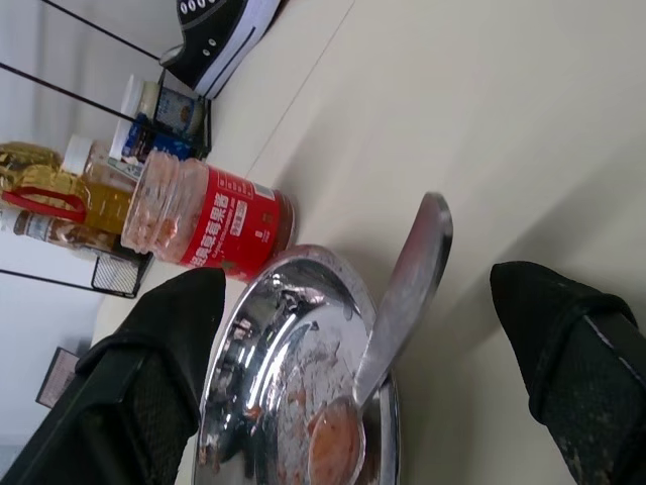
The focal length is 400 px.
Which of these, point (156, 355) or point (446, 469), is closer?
point (156, 355)

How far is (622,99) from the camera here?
0.101 meters

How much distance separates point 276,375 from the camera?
193mm

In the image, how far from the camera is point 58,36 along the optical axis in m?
0.582

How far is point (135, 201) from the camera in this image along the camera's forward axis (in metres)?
0.212

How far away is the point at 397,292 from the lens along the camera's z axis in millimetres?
84

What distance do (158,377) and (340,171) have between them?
0.163 meters

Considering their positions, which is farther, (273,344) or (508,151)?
(273,344)

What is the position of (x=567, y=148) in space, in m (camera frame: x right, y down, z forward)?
(0.069, -0.027, 0.109)

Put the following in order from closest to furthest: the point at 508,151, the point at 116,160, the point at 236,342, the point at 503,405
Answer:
the point at 503,405, the point at 508,151, the point at 236,342, the point at 116,160

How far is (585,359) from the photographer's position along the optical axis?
6.5cm

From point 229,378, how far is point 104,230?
46.0 centimetres

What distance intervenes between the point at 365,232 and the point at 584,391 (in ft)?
0.383

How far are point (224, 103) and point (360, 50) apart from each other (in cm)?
30.5

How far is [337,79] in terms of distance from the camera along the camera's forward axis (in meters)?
0.246

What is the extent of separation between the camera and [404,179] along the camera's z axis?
0.531ft

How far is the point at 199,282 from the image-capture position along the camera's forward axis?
0.292 feet

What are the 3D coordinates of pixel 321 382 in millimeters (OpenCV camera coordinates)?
(1, 57, 166)

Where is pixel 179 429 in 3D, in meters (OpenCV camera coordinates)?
(-0.025, 0.033, 0.070)

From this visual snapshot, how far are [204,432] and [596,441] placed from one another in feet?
0.615

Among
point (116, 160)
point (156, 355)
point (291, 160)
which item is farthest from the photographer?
point (116, 160)

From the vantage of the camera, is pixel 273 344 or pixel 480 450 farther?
pixel 273 344
